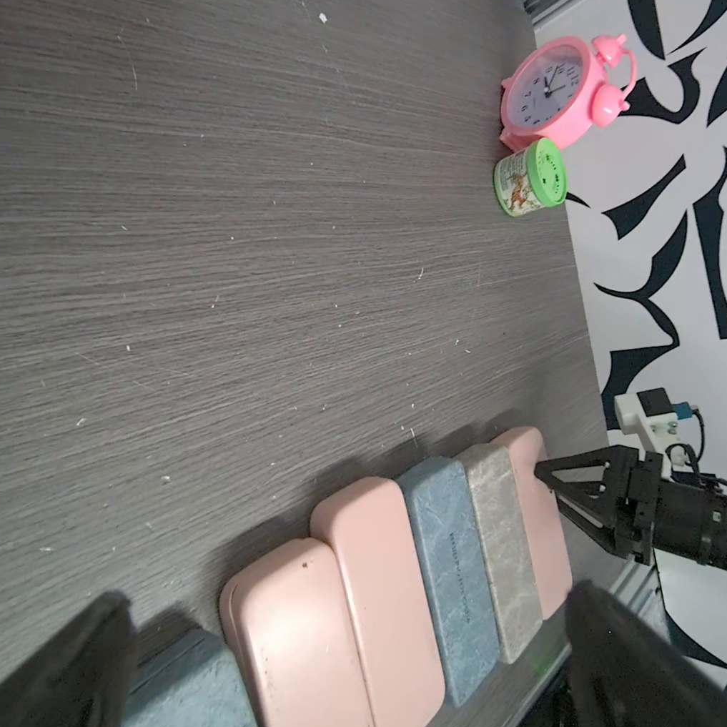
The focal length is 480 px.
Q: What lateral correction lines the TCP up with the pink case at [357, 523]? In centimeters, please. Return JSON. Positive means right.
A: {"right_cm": 1.0}
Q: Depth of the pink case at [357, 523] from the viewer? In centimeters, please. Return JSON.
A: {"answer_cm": 31.4}
